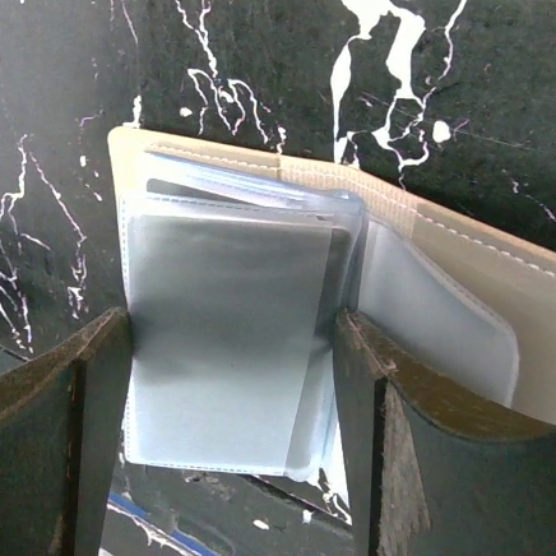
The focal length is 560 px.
**Question:** Measure the sideways offset of the wallet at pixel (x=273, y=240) from the jaws. Answer in centimeters. Just the number. Positive means right.
**Answer:** 1.1

**Question:** How far must you still advance to be level with the wallet in centimeters? Just the number.
**Answer:** 0.7

